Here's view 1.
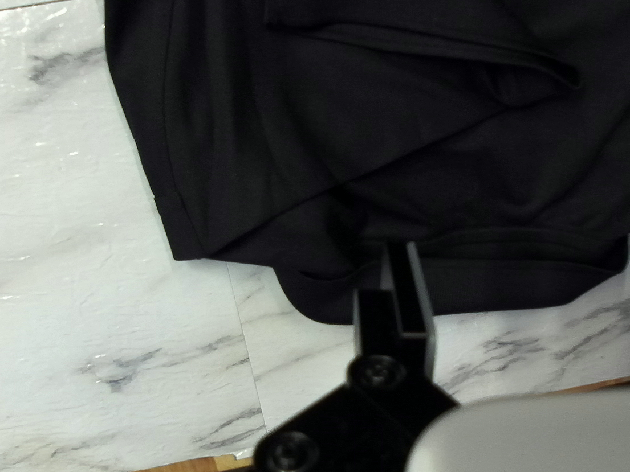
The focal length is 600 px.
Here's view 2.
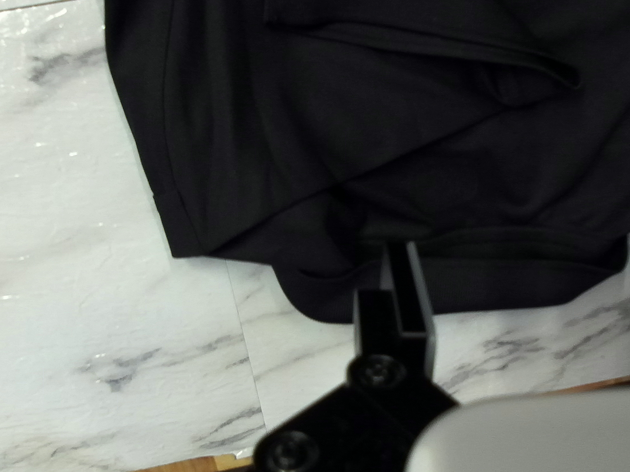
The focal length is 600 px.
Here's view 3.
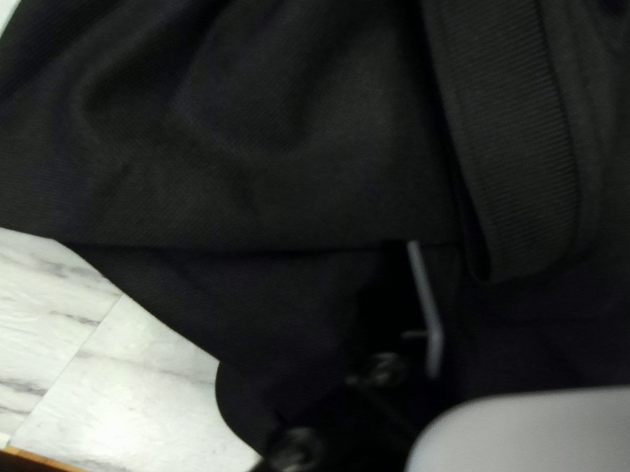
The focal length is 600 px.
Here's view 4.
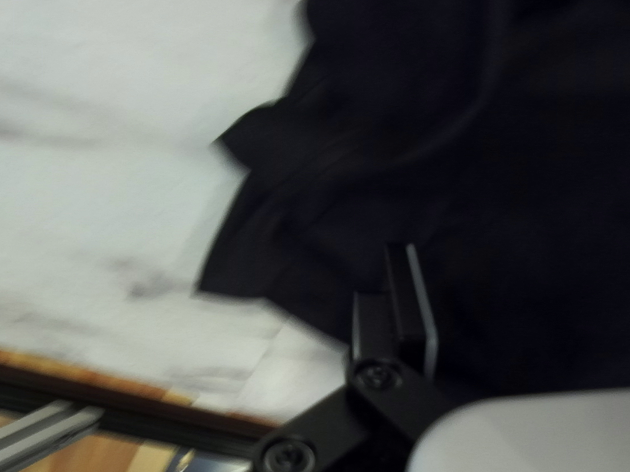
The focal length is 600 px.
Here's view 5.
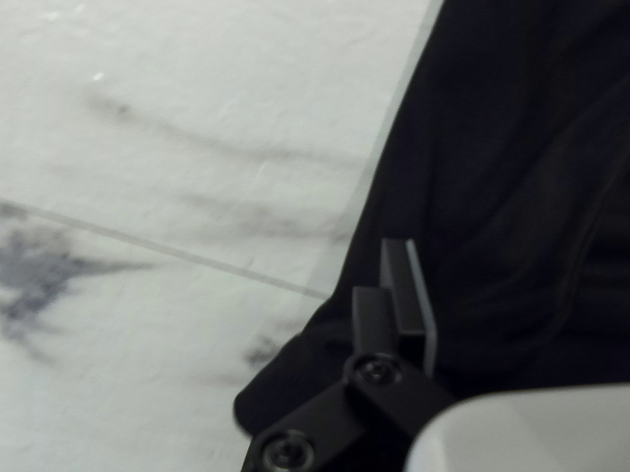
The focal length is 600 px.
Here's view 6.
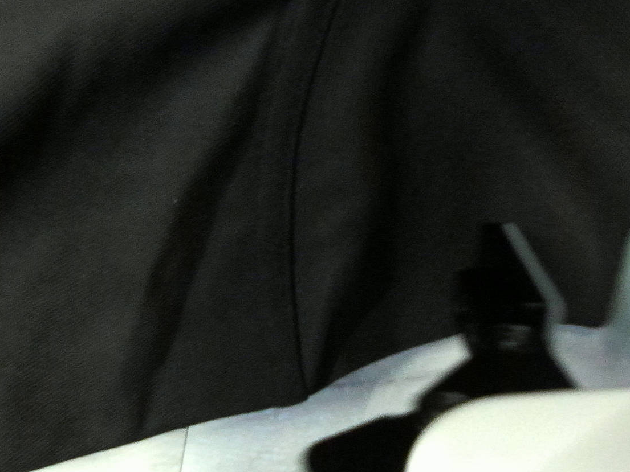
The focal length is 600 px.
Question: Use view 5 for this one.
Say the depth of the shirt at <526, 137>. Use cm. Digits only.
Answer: 19

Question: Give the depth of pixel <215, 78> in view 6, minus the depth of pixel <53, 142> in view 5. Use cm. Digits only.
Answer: -5

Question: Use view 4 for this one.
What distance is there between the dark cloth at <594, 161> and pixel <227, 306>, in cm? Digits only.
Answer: 19

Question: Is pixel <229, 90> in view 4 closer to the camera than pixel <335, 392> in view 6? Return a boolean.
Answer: False

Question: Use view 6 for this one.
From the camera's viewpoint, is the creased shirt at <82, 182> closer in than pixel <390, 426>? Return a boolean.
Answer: False

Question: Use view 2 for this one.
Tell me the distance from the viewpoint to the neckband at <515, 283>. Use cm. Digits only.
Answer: 33

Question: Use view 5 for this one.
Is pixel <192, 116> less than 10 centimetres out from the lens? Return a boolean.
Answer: False

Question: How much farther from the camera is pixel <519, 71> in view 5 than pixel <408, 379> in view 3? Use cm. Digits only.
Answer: 8

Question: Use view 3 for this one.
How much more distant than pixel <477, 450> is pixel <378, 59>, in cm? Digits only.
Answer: 7

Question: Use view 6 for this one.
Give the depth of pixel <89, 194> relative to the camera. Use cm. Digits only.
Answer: 15

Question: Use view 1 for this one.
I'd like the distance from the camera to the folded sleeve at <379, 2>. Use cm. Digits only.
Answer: 28

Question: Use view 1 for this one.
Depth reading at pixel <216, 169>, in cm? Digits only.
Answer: 29

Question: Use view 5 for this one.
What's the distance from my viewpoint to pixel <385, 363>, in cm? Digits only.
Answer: 11

